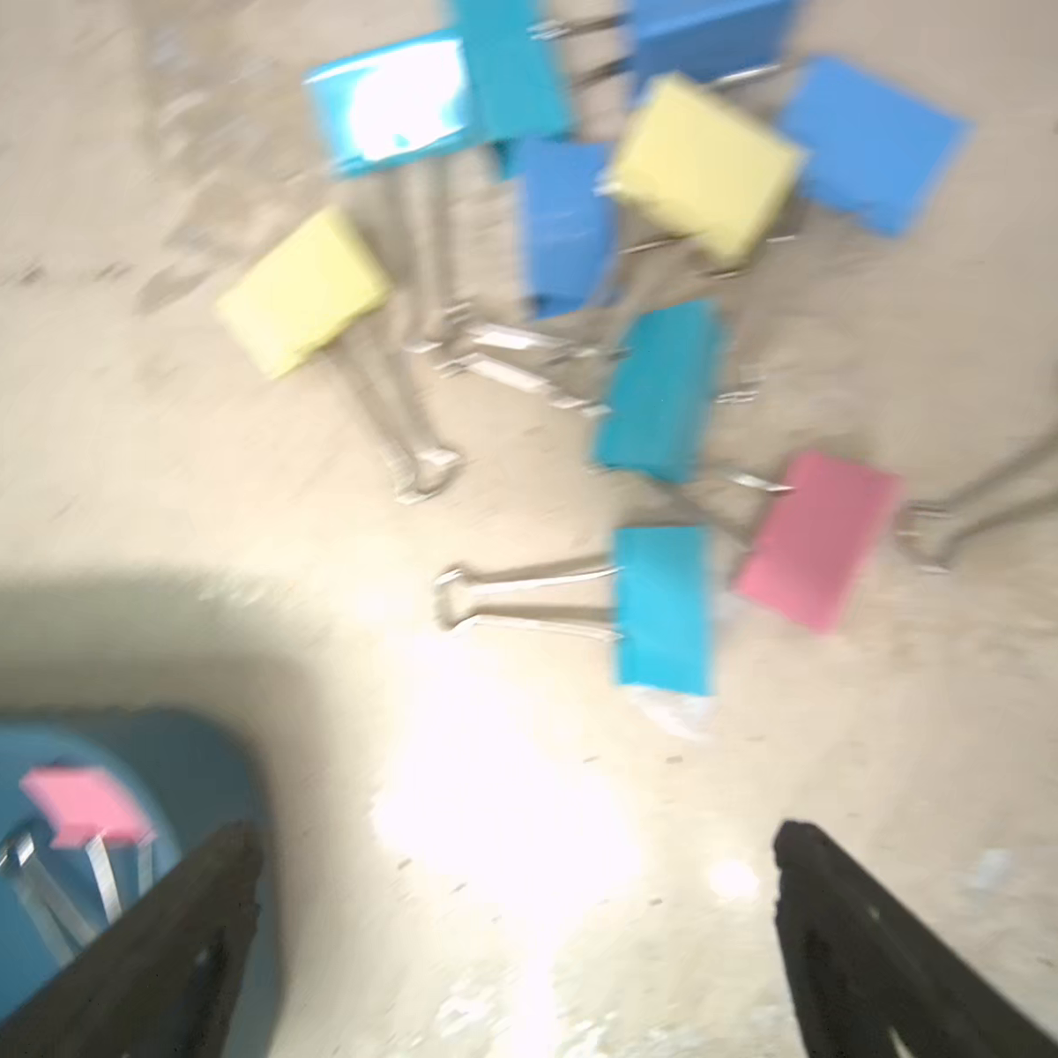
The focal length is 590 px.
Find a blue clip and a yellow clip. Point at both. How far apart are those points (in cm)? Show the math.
Blue clip: at (882, 141), depth ≈ 18.9 cm
Yellow clip: at (317, 280), depth ≈ 21.3 cm
Difference across the image ≈ 19.1 cm
Depth difference = 21.3 - 18.9 = 2.4 cm
Total distance = sqrt(difference across the image^2 + depth difference^2) = sqrt(19.1^2 + 2.4^2) = 19.3 cm
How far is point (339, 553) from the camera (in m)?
0.229
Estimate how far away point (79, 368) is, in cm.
24.3
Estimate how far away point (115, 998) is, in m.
0.063
